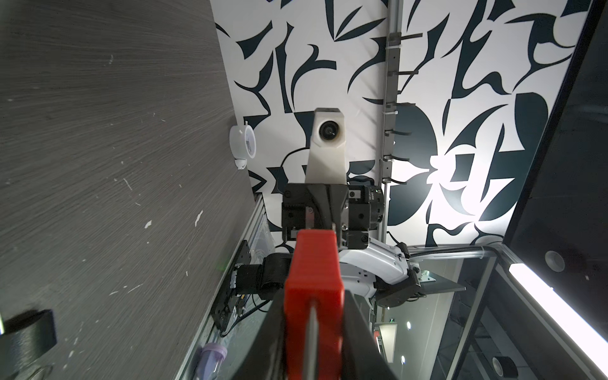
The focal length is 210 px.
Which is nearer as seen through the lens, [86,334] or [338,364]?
[338,364]

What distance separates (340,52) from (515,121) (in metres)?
0.563

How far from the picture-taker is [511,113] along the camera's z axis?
0.633 metres

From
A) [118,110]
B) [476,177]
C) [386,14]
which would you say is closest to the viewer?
[118,110]

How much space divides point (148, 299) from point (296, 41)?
0.606 meters

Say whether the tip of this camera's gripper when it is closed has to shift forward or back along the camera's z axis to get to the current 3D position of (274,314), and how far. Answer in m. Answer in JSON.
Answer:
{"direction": "back", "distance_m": 0.019}

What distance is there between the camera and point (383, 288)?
450 millimetres

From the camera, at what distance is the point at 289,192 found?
0.762 feet

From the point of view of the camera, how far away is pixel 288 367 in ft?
0.239

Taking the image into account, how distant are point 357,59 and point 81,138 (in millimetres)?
587

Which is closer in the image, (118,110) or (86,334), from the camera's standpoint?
(86,334)

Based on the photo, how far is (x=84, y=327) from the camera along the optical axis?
205 mm

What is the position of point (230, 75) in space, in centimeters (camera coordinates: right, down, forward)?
(-23.5, -28.7, 61.3)

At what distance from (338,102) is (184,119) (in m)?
0.420

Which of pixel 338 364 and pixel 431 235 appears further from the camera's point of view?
pixel 431 235

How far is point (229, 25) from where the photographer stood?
56.3cm

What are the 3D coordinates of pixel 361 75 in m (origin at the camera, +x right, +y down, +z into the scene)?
(0.143, -0.282, 0.604)

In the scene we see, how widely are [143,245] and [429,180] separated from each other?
77.7cm

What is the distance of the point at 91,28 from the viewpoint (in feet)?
0.740

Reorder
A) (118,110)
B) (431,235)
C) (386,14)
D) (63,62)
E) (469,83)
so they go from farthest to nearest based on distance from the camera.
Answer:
(431,235) → (469,83) → (386,14) → (118,110) → (63,62)

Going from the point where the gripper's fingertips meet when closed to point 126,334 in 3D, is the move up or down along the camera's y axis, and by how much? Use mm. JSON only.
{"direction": "down", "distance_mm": 114}

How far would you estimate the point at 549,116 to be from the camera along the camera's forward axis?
634 millimetres

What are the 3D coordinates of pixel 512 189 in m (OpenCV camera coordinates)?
(0.699, 0.026, 0.737)

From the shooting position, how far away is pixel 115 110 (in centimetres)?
24.8

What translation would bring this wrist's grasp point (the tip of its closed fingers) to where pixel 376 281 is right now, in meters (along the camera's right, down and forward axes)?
(0.140, 0.150, 0.361)

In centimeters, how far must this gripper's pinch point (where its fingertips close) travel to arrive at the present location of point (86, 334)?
26.1

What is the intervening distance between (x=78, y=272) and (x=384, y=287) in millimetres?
467
